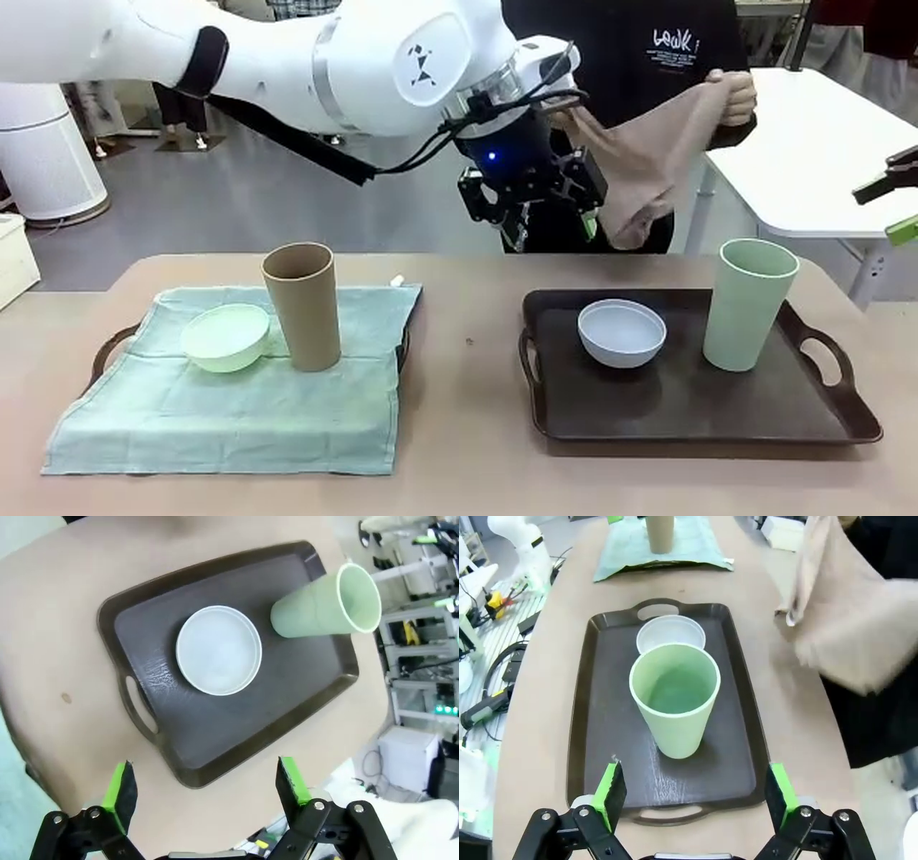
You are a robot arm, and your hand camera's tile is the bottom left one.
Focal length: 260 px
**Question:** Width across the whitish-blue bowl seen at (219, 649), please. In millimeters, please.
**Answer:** 114mm.

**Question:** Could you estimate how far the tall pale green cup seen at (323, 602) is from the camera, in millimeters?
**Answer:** 279mm.

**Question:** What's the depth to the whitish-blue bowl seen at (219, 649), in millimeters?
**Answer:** 360mm.

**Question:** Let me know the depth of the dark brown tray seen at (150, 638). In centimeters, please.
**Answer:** 33.9cm.

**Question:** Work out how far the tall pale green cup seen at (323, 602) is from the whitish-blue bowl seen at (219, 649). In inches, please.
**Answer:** 6.1in.

